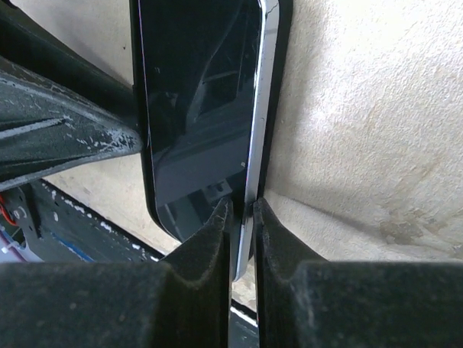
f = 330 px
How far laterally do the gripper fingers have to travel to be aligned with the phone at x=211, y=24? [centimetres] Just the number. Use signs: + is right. -1.3
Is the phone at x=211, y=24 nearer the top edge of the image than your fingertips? yes
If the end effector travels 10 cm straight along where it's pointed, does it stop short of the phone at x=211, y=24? no
